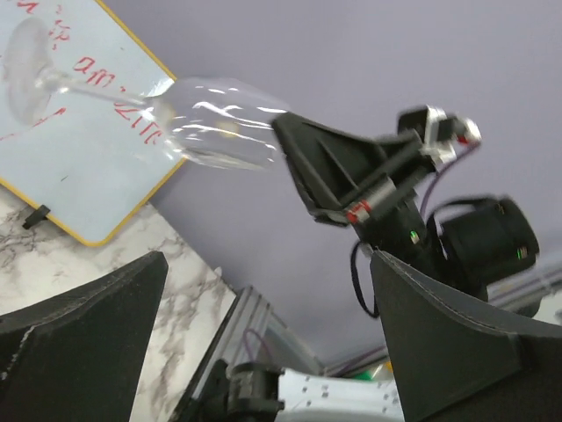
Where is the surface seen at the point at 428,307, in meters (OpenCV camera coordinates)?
(0.039, 0.025, 0.092)

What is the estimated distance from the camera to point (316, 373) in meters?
0.815

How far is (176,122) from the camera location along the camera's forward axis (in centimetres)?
24.4

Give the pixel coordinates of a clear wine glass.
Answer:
(219, 123)

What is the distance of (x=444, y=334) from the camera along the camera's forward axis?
0.083 m

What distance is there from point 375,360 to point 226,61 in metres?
0.686

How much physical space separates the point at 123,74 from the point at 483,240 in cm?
51.5

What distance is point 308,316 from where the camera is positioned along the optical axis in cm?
80.6

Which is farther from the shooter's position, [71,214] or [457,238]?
[71,214]

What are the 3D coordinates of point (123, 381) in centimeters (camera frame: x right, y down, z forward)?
(-5.1, 5.3, 10.9)

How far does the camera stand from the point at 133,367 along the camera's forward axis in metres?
0.117

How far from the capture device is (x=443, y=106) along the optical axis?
0.551 m

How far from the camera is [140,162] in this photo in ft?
1.728

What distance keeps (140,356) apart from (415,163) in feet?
0.790

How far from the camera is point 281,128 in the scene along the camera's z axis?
248 mm

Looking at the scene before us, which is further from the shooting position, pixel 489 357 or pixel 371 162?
pixel 371 162

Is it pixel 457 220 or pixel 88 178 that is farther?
pixel 88 178

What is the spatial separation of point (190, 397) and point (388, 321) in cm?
51.0
